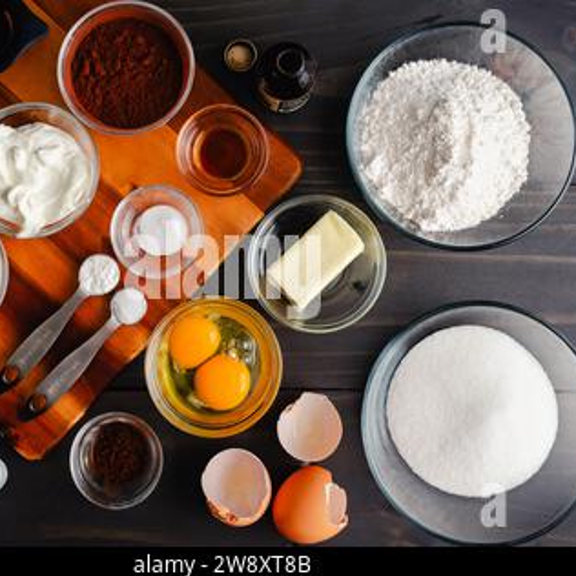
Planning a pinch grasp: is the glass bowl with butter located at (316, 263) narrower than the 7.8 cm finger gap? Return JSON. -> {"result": false}
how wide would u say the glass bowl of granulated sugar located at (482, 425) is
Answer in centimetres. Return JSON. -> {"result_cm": 17.5}
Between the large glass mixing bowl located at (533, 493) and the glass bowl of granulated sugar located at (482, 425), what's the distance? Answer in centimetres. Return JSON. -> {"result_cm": 7.4}
